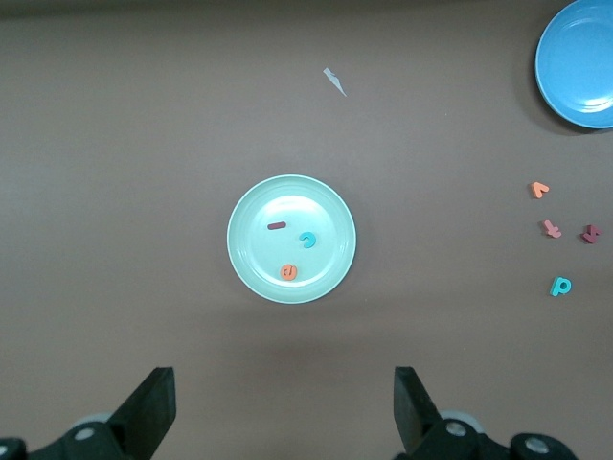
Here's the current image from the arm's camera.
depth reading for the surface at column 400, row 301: 59.5 centimeters
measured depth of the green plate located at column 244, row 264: 58.0 centimeters
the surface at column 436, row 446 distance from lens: 9.7 centimeters
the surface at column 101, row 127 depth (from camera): 59.2 centimeters
